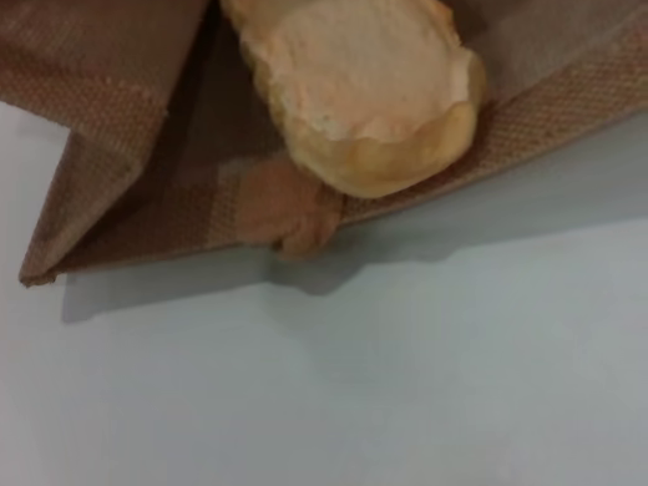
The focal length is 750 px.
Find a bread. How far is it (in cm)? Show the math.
Location: (369, 82)
Opposite edges: (259, 91), (438, 0)
Apparent span = √((438 - 259)² + (91 - 0)²) = 201 px
True span ≈ 6.2 cm
Depth = focal length × true span / apparent span = 750 × 6.2 / 201 = 23.1 cm
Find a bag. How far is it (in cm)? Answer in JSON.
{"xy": [101, 35], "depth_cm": 25.9}
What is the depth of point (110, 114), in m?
0.243
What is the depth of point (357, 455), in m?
0.227
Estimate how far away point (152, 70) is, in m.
0.260
